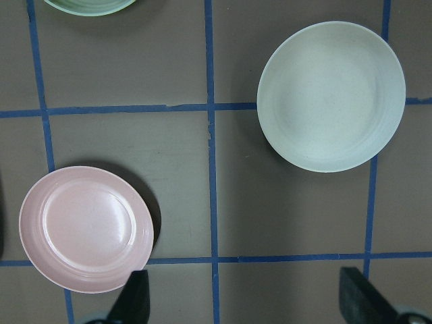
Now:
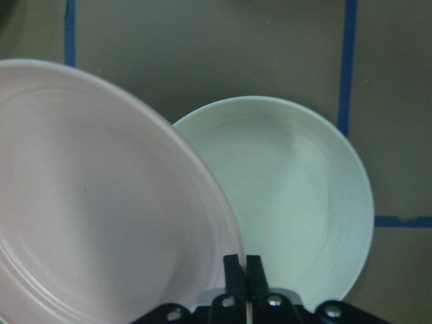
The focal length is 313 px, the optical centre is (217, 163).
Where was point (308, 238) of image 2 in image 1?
[360, 113]
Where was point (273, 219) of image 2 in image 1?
[340, 102]
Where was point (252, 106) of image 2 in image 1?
[332, 28]
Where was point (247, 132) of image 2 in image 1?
[325, 46]
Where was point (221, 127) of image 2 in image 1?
[310, 43]
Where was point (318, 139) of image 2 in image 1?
[371, 48]
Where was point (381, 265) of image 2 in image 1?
[403, 129]
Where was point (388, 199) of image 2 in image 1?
[409, 87]
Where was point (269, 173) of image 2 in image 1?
[338, 72]
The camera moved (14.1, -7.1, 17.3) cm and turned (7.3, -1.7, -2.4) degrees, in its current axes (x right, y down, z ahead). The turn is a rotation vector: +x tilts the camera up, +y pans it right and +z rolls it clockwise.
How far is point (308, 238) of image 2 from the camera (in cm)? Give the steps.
Same point in image 1: (360, 113)
Lens distortion: small
Corrected for the turn = (360, 113) rotated by (-7.3, 1.7, 2.4) degrees = (371, 159)
Shift in y = 159 − 238 = -79 px
Pixels from centre = 159 − 163 = -4 px
Depth = (focal length × move down − pixels from centre × move ahead) ÷ shift = (313 × (-7.1) − (-4) × 17.3) ÷ (-79) = (-2222.3 − (-69.2)) ÷ (-79) = -2153.1 ÷ (-79) = 27.3 cm
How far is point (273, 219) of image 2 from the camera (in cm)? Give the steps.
Same point in image 1: (340, 102)
Lens distortion: small
Corrected for the turn = (340, 102) rotated by (-7.3, 1.7, 2.4) degrees = (350, 147)
Shift in x = 350 − 273 = 77 px
Pixels from centre = 350 − 217 = 133 px
Depth = (focal length × move right − pixels from centre × move ahead) ÷ shift = (313 × 14.1 − 133 × 17.3) ÷ 77 = (4413.3 − 2300.9) ÷ 77 = 2112.4 ÷ 77 = 27.4 cm
